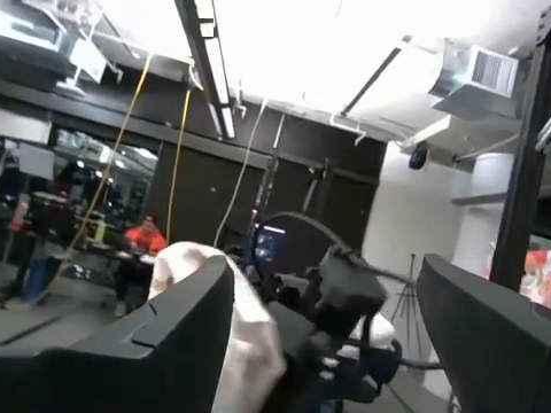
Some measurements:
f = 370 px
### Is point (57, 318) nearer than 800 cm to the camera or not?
yes

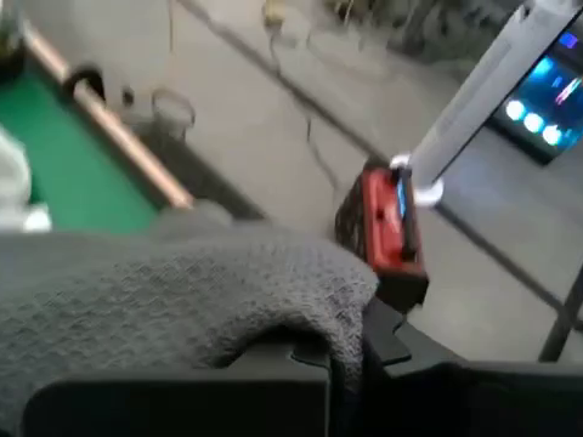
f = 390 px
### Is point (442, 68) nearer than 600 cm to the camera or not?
yes

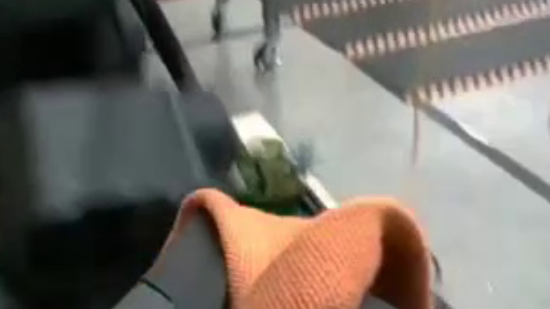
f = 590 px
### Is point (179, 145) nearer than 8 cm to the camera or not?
no

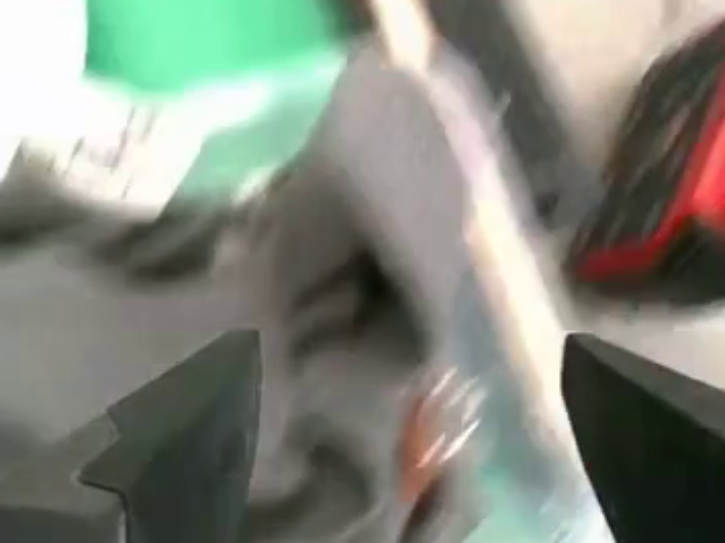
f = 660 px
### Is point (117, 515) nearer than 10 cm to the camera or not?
yes

